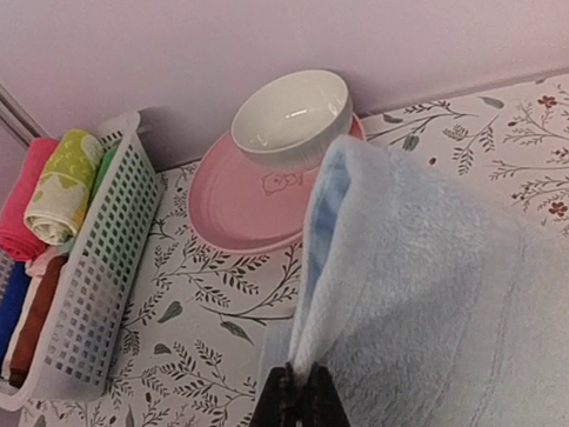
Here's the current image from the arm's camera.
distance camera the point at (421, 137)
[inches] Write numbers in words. Fourteen inches.
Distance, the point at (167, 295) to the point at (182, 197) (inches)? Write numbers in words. Five inches.
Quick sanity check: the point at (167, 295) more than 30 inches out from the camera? No.
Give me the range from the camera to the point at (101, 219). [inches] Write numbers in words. Fourteen inches.
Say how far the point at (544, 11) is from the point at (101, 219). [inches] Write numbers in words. Nineteen inches.
